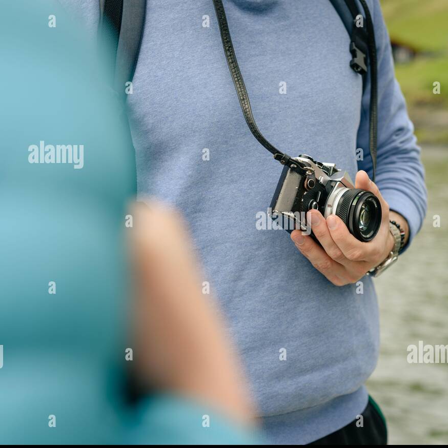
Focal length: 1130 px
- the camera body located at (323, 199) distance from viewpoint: 1.3 m
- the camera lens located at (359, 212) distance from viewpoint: 1.2 m
